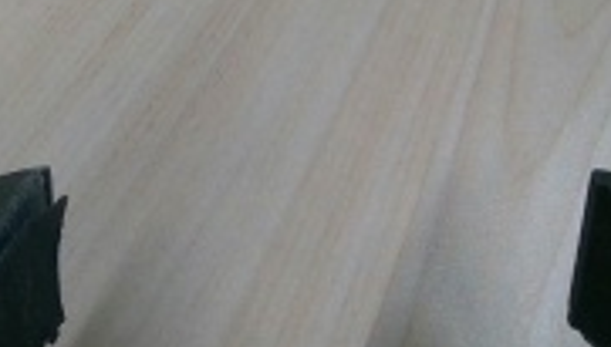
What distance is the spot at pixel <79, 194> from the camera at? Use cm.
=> 12.5 cm or so.
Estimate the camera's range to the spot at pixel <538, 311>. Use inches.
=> Somewhere near 5.2 in.
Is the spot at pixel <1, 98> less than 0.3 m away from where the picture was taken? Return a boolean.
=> true
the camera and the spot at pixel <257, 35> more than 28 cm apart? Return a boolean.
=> false
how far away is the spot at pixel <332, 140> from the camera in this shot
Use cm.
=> Close to 14.0 cm.
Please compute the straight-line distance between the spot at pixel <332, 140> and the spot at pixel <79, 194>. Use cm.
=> ~4.8 cm
